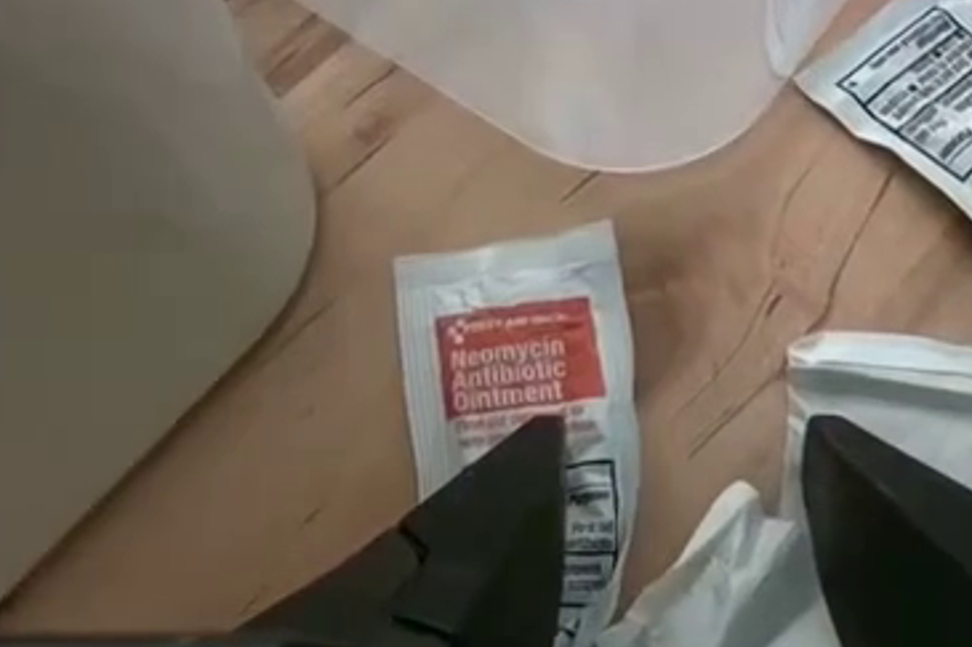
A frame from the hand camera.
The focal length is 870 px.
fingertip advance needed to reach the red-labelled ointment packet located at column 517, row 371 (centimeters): 0.8
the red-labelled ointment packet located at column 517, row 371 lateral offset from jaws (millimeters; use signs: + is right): -22
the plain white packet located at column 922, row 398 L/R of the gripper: right
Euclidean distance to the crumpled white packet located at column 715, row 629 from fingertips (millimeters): 20
